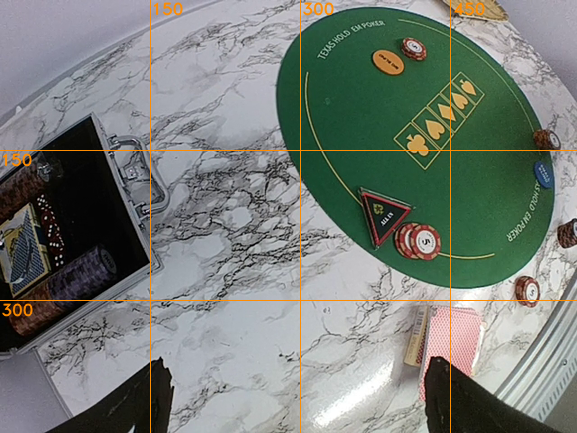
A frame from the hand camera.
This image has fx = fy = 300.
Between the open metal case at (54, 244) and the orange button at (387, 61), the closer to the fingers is the open metal case.
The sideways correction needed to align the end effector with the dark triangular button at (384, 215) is 0.097 metres to the right.
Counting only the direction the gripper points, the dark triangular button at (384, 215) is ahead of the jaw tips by 0.236 metres.
